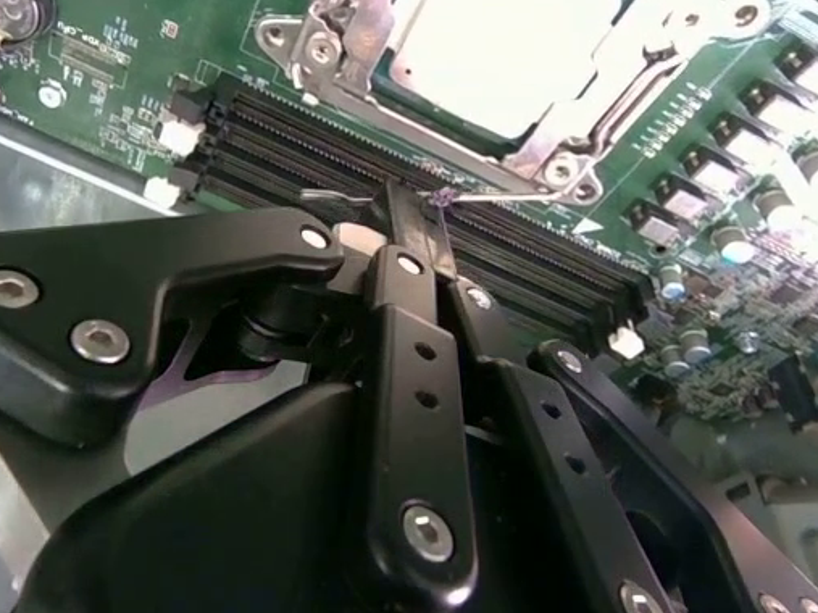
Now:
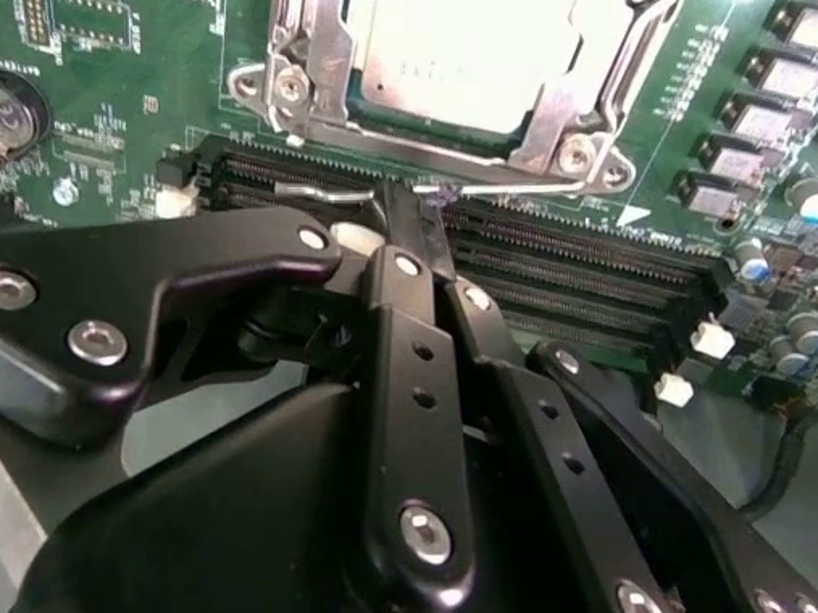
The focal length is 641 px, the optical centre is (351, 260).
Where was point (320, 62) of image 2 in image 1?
[359, 35]
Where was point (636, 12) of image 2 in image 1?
[648, 62]
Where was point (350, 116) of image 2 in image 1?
[371, 91]
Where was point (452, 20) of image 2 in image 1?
[491, 28]
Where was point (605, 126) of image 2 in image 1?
[592, 150]
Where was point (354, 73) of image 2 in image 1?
[387, 52]
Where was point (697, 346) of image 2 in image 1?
[613, 345]
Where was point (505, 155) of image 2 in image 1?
[499, 156]
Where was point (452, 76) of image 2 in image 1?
[476, 78]
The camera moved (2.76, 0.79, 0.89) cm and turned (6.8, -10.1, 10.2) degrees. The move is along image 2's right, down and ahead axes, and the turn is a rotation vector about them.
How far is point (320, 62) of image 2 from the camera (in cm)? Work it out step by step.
Same point in image 1: (359, 35)
Lens distortion: small
Corrected for the turn = (359, 35) rotated by (-6.8, 10.1, -10.2) degrees = (438, 107)
Disparity in x = 438 − 320 = 118 px
Pixels from centre = 438 − 351 = 87 px
Depth = (focal length × move right − pixels from centre × move ahead) / disparity = (641 × 2.76 − 87 × 0.89) / 118 = (1769.16 − 77.43) / 118 = 1691.73 / 118 = 14.3 cm
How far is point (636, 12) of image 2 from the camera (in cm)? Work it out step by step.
Same point in image 1: (648, 62)
Lens distortion: small
Corrected for the turn = (648, 62) rotated by (-6.8, 10.1, -10.2) degrees = (747, 65)
Disparity in x = 747 − 636 = 111 px
Pixels from centre = 747 − 351 = 396 px
Depth = (focal length × move right − pixels from centre × move ahead) / disparity = (641 × 2.76 − 396 × 0.89) / 111 = (1769.16 − 352.44) / 111 = 1416.72 / 111 = 12.8 cm
